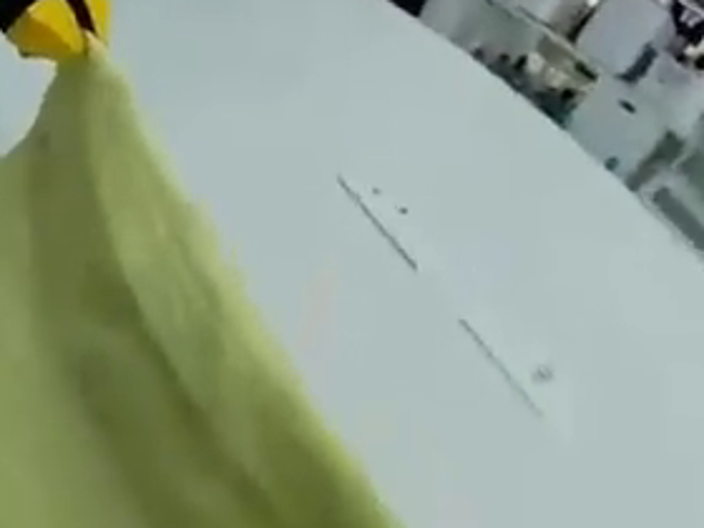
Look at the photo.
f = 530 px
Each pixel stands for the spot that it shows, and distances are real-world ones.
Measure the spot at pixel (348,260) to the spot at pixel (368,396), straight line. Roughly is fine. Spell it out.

One hundred twenty-five millimetres.

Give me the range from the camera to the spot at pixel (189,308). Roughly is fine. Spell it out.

One hundred fifty-eight millimetres.

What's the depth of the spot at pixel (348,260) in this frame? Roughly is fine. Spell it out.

Four hundred fifteen millimetres.

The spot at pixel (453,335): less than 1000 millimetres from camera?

Yep.

